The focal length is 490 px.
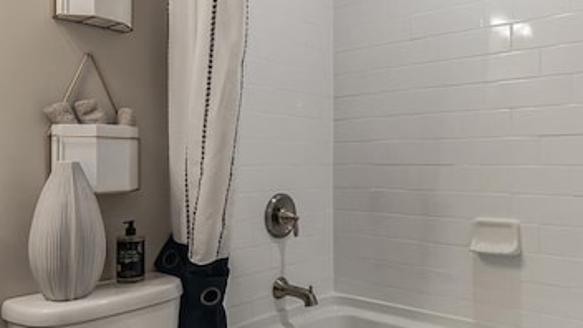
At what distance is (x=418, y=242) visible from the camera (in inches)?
76.1

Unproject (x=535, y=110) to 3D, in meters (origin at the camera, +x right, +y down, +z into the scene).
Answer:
(0.85, -0.19, 1.64)

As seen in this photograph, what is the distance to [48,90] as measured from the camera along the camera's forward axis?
4.46ft

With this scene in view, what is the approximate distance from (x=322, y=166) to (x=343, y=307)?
0.63 meters

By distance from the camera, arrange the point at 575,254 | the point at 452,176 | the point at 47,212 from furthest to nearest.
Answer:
the point at 452,176 > the point at 575,254 > the point at 47,212

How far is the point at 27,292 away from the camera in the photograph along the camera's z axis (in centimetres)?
131

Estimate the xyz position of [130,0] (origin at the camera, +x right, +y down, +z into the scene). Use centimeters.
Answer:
(-46, -47, 145)

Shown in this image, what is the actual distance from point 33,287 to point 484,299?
4.78ft

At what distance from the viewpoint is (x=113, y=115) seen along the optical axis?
148 centimetres

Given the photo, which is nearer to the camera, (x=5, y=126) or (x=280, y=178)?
(x=5, y=126)

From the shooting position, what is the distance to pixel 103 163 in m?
1.34

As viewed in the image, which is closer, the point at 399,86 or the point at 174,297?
the point at 174,297

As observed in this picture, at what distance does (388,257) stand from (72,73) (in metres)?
1.35

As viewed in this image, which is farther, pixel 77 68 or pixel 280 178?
pixel 280 178

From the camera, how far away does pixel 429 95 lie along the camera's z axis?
6.29 feet

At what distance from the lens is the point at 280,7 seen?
200 cm

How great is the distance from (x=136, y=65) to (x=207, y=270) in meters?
0.67

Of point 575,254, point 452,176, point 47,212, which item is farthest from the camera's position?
point 452,176

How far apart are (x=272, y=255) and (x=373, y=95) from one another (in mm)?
805

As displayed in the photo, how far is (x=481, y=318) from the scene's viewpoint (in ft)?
5.71

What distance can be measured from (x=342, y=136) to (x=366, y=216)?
376mm

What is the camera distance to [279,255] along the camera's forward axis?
1.95 meters

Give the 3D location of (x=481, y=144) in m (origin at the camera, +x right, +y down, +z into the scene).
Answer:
(0.71, -0.07, 1.77)
